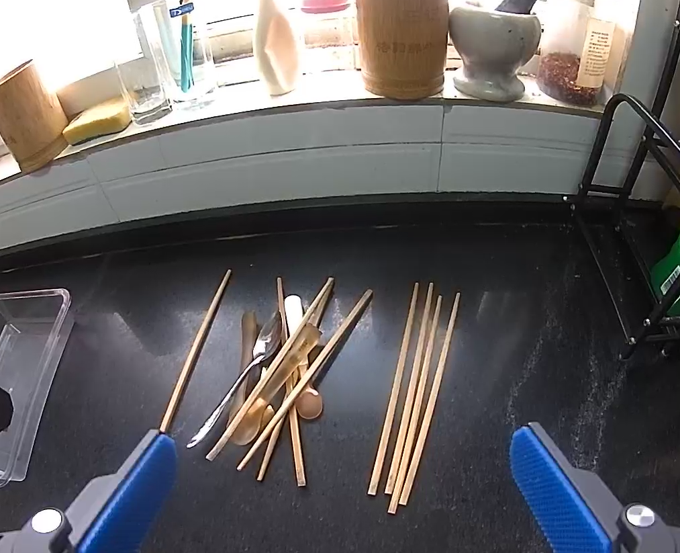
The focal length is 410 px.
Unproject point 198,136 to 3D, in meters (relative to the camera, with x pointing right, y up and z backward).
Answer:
(-0.166, 0.167, -0.447)

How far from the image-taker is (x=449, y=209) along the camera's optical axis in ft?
1.684

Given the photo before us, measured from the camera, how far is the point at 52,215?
1.698 ft

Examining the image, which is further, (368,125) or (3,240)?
(3,240)

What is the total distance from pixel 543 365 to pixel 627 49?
0.380 m

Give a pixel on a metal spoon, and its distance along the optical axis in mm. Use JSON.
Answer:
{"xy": [244, 378], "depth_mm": 396}

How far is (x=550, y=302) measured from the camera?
0.438 m

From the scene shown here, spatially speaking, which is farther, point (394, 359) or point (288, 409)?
point (394, 359)

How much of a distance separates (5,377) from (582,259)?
80.9 cm

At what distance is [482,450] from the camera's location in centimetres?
33.8

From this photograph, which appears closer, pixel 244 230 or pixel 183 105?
pixel 183 105

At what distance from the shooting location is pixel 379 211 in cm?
52.1

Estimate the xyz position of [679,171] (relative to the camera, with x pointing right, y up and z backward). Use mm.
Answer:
(419, 145, -371)

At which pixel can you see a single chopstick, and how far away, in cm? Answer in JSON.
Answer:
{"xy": [195, 351], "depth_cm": 43.1}

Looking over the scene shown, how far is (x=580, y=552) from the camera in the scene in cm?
6.2

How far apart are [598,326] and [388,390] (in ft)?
0.859

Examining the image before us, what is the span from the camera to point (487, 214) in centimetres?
51.6

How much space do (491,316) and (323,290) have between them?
0.189 meters

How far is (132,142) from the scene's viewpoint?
1.461 feet

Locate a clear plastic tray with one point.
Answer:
(9, 375)
